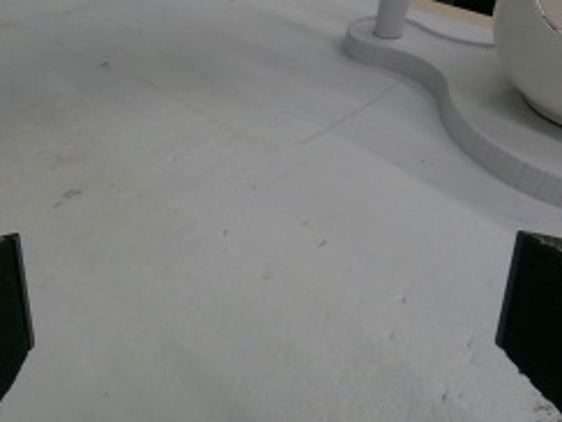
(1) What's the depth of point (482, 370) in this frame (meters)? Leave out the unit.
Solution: 0.186
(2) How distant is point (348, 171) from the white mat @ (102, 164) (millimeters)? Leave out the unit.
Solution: 131
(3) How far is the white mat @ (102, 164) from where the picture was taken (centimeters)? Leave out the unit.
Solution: 26.2
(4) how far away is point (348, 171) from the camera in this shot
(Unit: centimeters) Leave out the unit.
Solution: 27.0
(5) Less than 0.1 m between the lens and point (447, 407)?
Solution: No.
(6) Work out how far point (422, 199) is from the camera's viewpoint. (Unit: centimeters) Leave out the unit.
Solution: 25.6
